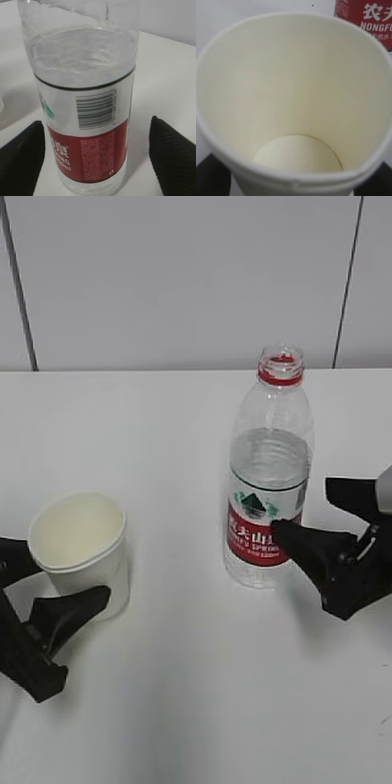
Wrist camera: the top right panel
Question: Does the cup at pixel (296, 93) sit beyond the 6cm mark from the camera? Return a boolean.
Answer: true

Question: Does the point at (306, 77) sit beyond the 10cm mark from the camera? Return a boolean.
Answer: true

Question: Does the point at (322, 121) sit beyond the 30cm mark from the camera? Return a boolean.
Answer: false

Question: Does the point at (219, 57) sit beyond the 17cm mark from the camera? Return a boolean.
Answer: false

Question: Does the point at (197, 173) sit beyond the 20cm mark from the camera? Return a boolean.
Answer: false

Question: Does the point at (287, 146) sit beyond the 8cm mark from the camera? Return a boolean.
Answer: true

